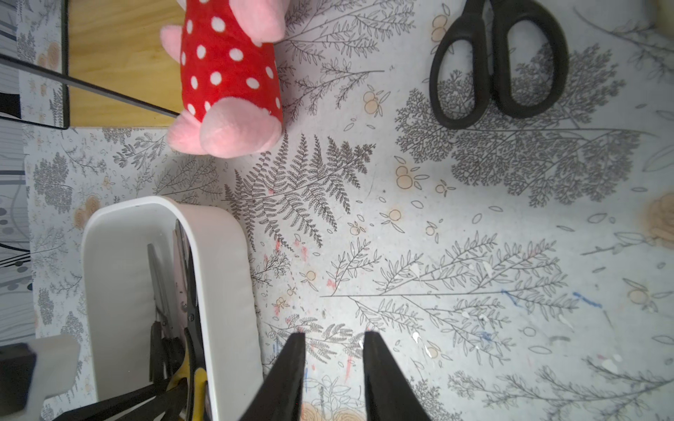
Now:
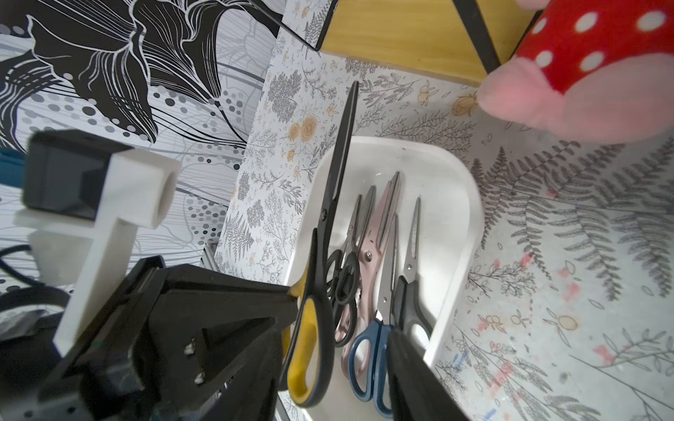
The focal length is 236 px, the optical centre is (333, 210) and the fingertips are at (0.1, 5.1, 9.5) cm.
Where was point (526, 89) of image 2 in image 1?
[191, 132]
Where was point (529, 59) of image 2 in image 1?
[186, 110]
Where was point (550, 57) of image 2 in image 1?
[192, 107]
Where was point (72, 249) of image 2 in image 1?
out of view
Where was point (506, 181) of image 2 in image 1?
[247, 194]
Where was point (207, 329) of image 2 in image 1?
out of view
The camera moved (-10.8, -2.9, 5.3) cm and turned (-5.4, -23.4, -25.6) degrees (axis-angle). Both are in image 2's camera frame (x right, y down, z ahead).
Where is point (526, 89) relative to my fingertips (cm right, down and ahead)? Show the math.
Same point in image 1: (191, 132)
Lens distortion: small
Without the rotation = (191, 132) rotated by (5.4, 23.4, 25.6) degrees = (342, 87)
Disparity in x = 342 - 526 = -184 px
Pixels from centre = 342 - 333 = 9 px
Depth = (focal length * move right - pixels from centre * move ahead) / disparity = (236 * (-10.8) - 9 * 5.3) / (-184) = (-2548.8 - 47.7) / (-184) = -2596.5 / (-184) = 14.1 cm
Right of the camera: about 11.5 cm
Down from the camera: about -6.7 cm
Offset = (right, down, depth) - fingertips = (11.5, -6.7, 14.1) - (0.1, 5.1, 9.5) = (11.4, -11.8, 4.6) cm
Between the fingers? no
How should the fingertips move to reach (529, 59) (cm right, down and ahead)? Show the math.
Same point in image 1: (186, 110)
Lens distortion: small
Without the rotation = (186, 110) rotated by (5.4, 23.4, 25.6) degrees = (347, 65)
Disparity in x = 347 - 529 = -182 px
Pixels from centre = 347 - 333 = 14 px
Depth = (focal length * move right - pixels from centre * move ahead) / disparity = (236 * (-10.8) - 14 * 5.3) / (-182) = (-2548.8 - 74.2) / (-182) = -2623 / (-182) = 14.4 cm
Right of the camera: about 12.0 cm
Down from the camera: about -8.6 cm
Offset = (right, down, depth) - fingertips = (12.0, -8.6, 14.4) - (0.1, 5.1, 9.5) = (11.9, -13.7, 4.9) cm
Between the fingers? no
